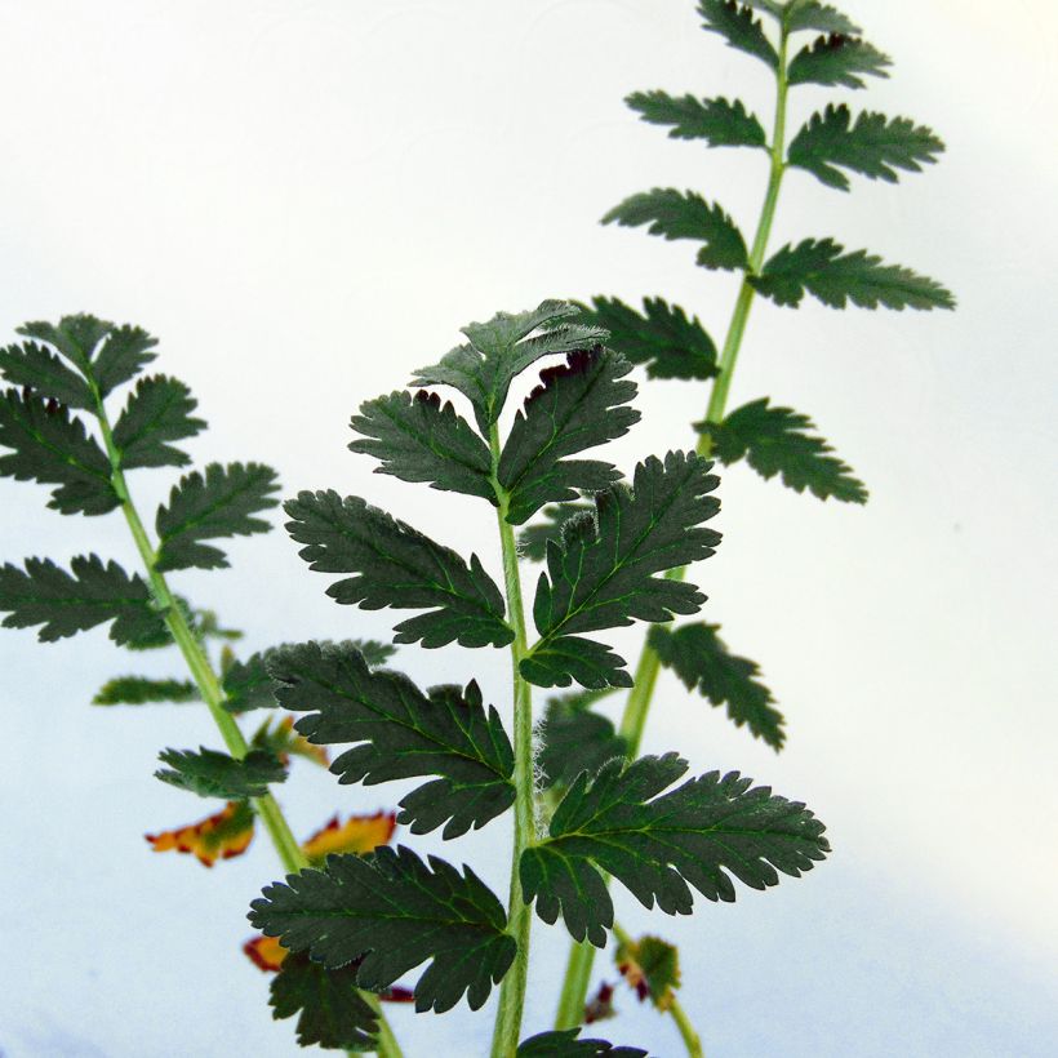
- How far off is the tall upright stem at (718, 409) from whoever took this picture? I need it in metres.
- Somewhere near 0.284 meters.
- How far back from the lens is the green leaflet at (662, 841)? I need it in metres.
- Looks like 0.189 meters.
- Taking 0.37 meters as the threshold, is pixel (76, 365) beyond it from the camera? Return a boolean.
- False
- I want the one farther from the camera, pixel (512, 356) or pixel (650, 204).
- I'd go with pixel (650, 204).
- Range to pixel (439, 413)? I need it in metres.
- I'd estimate 0.192 meters.
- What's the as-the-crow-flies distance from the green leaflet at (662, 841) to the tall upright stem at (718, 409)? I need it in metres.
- approx 0.106 meters
